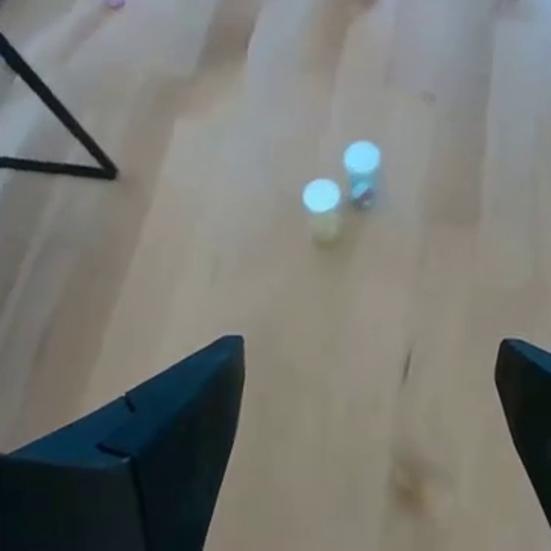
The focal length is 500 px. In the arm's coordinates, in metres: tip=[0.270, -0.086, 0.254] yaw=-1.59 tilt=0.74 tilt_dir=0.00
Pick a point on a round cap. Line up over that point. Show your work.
Round cap: at (323, 193)
Spot straight below the gripper: (350, 450)
Offset right in the picture ≈ -0.017 m
Offset up in the picture ≈ 0.174 m
Picture right, in the arm's axes = (cos(yaw), sin(yaw)) = (cos(-1.59), sin(-1.59)) = (-0.019, -1.000)
Picture up, in the arm's axes = (-sin(yaw), cos(yaw)) = (1.000, -0.019)
Move = offset right × picture right + offset up × picture up = -0.017 × (-0.019, -1.000) + 0.174 × (1.000, -0.019) = (0.174, 0.014) m
Target = tip + move = (0.270, -0.086) + (0.174, 0.014) = (0.444, -0.072) m
Length of the move = √(0.174² + 0.014²) = 0.175 m
Lined up before the move (within 0.02 m)? 0.175 ≥ 0.02, so no
